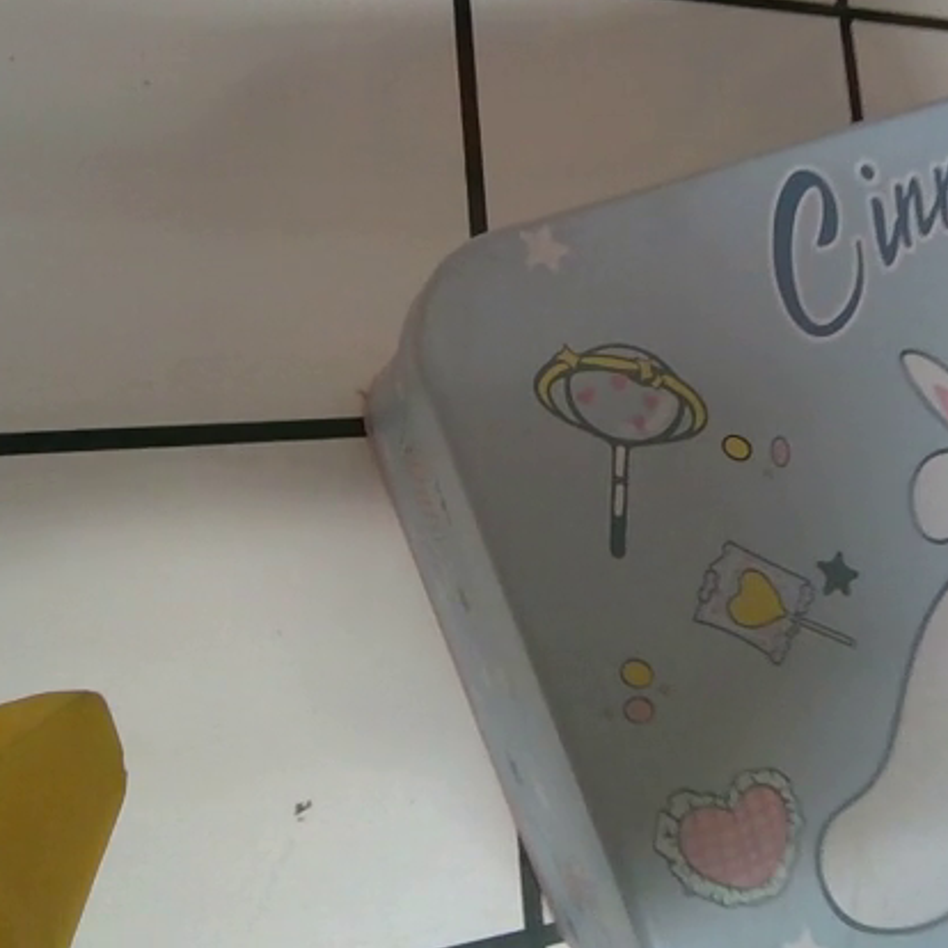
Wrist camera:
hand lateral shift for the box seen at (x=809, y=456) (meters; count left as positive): -0.03
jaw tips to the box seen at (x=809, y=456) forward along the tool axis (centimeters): 3
